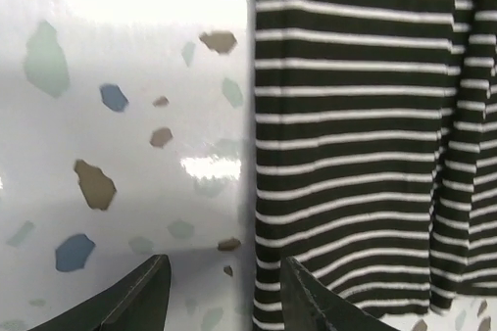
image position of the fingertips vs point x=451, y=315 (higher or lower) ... higher
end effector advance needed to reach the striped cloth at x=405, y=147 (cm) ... 5.3
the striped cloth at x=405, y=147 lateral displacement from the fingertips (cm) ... right 8.2
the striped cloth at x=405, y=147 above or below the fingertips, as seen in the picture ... above
